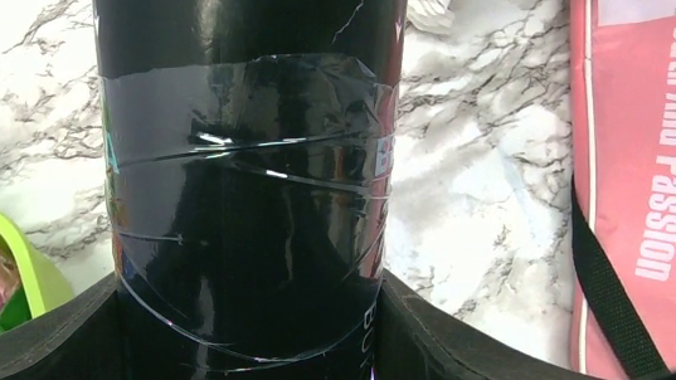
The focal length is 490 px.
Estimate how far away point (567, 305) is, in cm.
28.5
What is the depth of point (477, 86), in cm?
32.6
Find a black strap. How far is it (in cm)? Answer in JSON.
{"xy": [621, 325], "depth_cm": 25.4}
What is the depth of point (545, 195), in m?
0.30
